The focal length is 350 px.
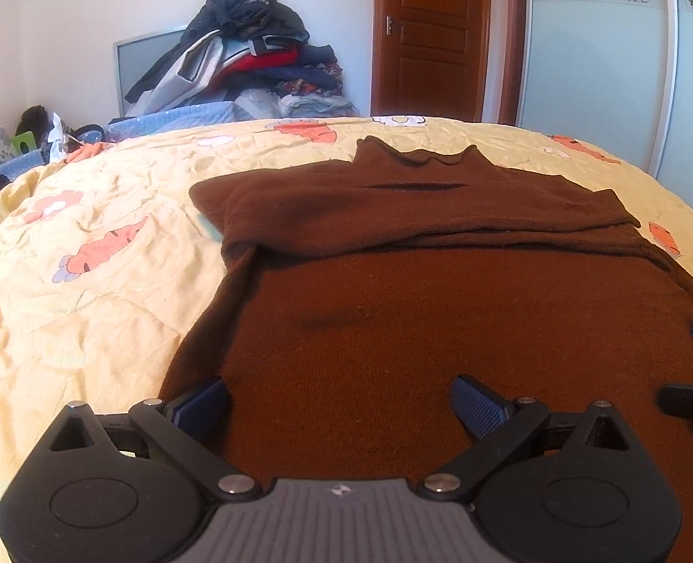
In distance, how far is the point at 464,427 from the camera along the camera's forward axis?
5.01 inches

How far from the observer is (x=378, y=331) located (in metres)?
0.171

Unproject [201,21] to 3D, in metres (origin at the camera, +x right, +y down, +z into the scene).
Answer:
(-0.794, -1.466, 1.447)

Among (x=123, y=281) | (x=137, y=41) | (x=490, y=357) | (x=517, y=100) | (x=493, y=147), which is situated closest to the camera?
(x=490, y=357)

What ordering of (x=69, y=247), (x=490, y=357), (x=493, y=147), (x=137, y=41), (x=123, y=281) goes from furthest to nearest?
(x=137, y=41) > (x=493, y=147) > (x=69, y=247) > (x=123, y=281) > (x=490, y=357)

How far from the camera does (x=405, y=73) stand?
86.54 inches

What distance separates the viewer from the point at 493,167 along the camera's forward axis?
38.4 centimetres

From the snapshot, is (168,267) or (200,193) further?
(200,193)

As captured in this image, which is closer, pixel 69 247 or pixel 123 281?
pixel 123 281

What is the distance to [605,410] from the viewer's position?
0.076 meters

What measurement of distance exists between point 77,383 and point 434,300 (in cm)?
19.8

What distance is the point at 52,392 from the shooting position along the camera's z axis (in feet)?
0.419

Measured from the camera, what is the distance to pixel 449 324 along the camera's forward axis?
176 millimetres

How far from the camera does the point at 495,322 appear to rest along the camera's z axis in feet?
0.580

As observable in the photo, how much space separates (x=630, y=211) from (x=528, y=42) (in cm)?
130.4

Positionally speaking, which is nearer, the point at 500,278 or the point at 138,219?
the point at 500,278

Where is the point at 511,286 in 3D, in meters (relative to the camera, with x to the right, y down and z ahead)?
(0.103, 0.002, 0.203)

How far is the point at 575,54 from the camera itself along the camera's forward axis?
904 mm

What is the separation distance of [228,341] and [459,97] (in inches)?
110.22

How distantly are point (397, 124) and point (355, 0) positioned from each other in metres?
2.053

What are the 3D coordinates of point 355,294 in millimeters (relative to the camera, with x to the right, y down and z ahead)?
(5, 7, 192)

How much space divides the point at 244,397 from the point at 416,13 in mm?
2720

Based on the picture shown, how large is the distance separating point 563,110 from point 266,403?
148.2 centimetres
